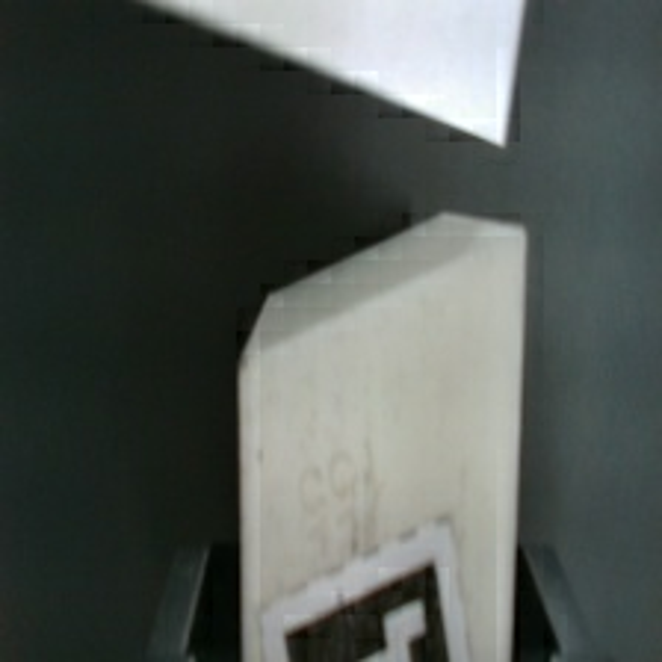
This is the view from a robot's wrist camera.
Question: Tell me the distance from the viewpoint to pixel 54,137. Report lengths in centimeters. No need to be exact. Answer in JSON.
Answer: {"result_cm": 9}

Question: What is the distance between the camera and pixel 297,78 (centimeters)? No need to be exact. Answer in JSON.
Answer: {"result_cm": 9}

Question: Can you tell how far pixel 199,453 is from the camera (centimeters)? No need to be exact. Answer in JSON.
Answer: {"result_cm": 10}

